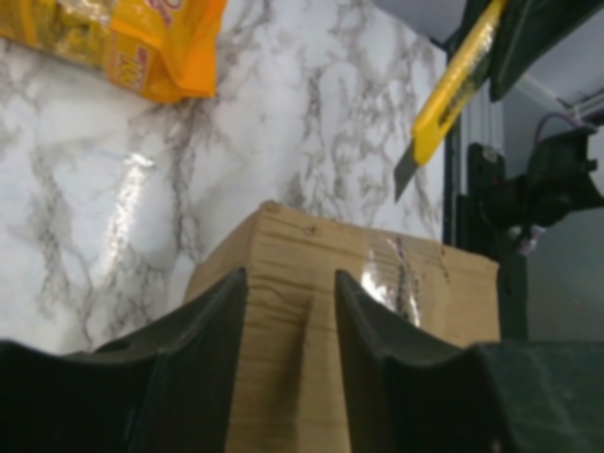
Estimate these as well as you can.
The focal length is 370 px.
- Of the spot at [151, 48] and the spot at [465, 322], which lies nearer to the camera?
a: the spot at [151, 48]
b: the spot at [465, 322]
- b
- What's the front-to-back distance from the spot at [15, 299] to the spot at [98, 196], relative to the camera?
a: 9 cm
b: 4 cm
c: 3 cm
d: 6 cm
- b
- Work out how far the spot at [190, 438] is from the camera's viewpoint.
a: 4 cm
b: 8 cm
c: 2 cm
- b
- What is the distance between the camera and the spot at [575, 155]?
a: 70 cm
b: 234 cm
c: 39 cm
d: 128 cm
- c
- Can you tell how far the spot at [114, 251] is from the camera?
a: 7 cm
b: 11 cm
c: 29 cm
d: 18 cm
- c
